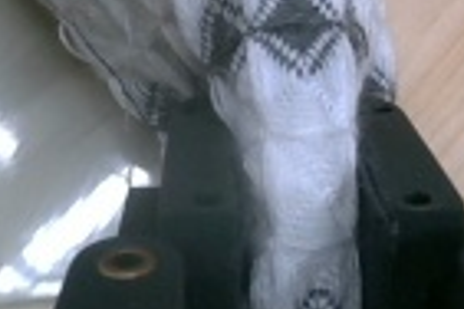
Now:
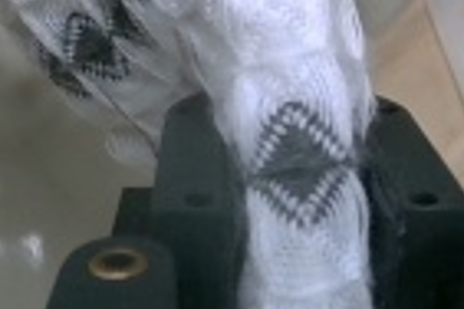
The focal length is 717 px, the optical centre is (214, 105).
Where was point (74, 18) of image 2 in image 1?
moved
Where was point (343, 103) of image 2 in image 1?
moved
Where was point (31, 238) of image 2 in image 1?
out of view
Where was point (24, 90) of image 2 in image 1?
out of view
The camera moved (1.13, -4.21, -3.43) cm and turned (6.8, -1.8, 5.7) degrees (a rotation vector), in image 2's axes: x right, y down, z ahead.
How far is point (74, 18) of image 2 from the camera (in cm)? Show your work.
Same point in image 1: it moved, so can't triangulate
Depth ≈ 9.8 cm
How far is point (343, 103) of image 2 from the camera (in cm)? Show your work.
Same point in image 1: it moved, so can't triangulate
Depth ≈ 8.3 cm
